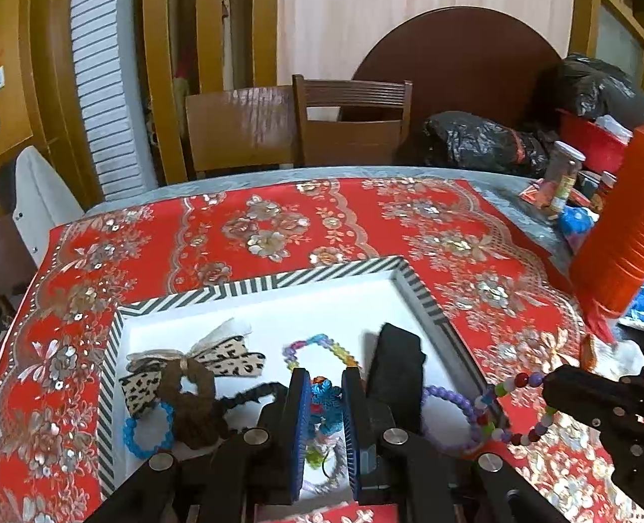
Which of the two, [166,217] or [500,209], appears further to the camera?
[500,209]

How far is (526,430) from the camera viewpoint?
8.50 inches

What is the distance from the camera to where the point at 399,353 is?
25.5 cm

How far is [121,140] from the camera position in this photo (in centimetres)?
86.7

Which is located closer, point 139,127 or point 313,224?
point 313,224

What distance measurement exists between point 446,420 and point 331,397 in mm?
179

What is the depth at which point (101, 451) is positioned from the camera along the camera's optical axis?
0.530 feet

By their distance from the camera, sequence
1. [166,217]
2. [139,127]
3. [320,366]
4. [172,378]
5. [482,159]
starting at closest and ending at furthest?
[172,378] < [320,366] < [166,217] < [482,159] < [139,127]

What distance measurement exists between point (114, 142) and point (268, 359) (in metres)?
1.044

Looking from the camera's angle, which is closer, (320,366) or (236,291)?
(320,366)

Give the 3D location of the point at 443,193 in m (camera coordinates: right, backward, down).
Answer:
(0.237, -0.568, -0.138)

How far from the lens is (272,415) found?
88 mm

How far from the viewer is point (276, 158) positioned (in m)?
0.974

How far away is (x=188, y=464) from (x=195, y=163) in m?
1.043

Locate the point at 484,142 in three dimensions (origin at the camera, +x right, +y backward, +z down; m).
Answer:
(0.473, -0.779, -0.365)

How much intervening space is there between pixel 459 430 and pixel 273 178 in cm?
52.6

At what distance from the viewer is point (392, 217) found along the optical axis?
19.19 inches

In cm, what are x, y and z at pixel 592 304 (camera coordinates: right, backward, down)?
(38.5, -31.1, 4.7)

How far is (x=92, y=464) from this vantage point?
6.94 inches

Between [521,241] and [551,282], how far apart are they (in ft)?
0.328

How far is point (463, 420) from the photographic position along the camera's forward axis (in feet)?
0.756

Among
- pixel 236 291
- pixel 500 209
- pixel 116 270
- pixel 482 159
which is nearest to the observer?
pixel 236 291
